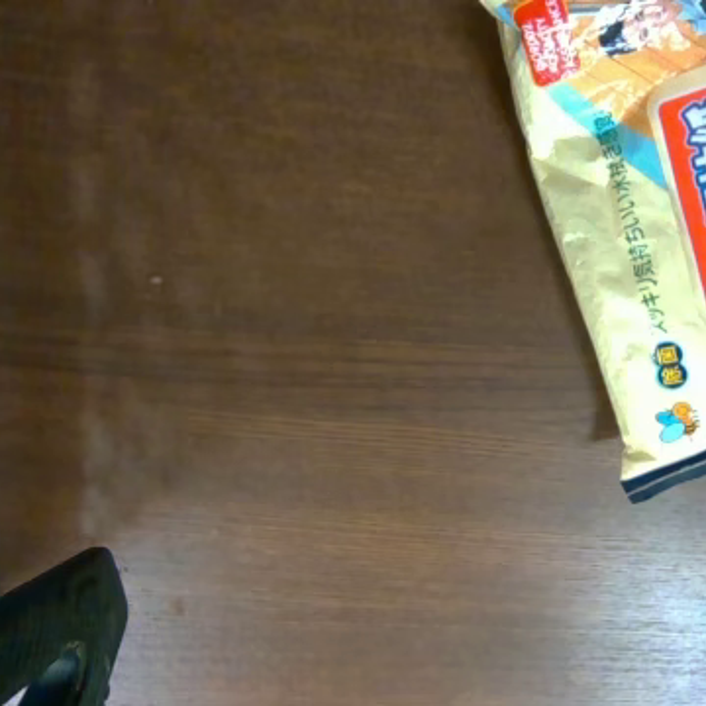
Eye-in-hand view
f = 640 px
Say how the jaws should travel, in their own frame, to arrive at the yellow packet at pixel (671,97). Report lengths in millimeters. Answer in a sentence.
Move the gripper 86 millimeters right, 55 millimeters up and 182 millimeters forward.

